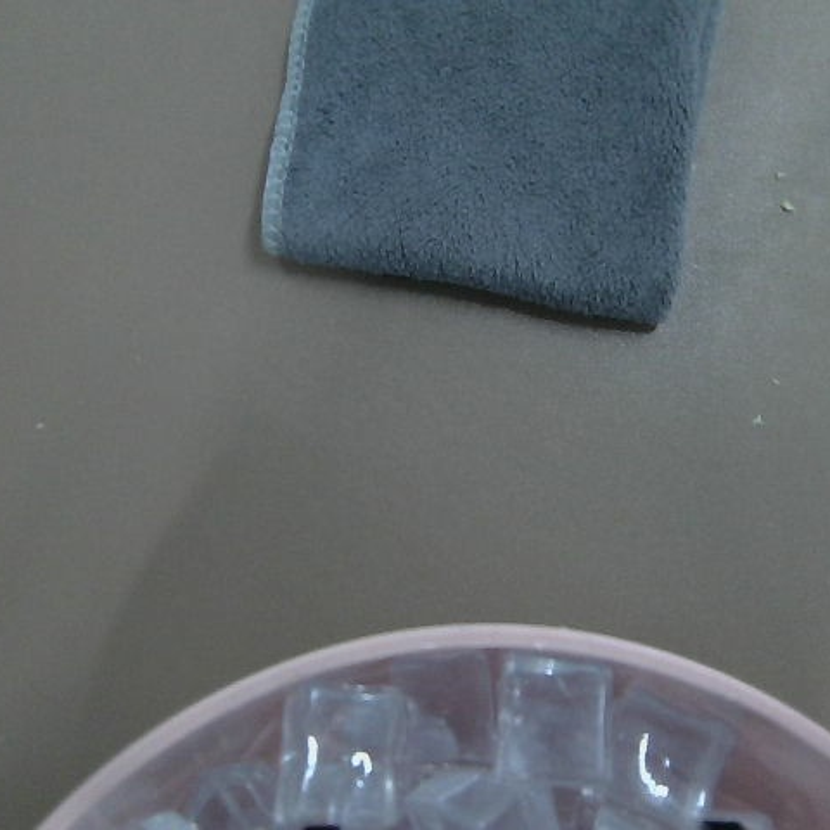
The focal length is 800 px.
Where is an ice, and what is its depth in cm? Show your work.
Location: (554, 701)
Opposite edges: (551, 781), (556, 659)
Size in pixels = √((556 - 551)² + (781 - 659)²) = 122 px
Actual size ≈ 2.5 cm
Distance from the camera = focal length · actual size / size in pixels = 800 · 2.5 / 122 = 16.4 cm
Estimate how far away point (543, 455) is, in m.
0.237
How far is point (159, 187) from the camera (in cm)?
24.1
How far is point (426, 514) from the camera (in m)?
0.233
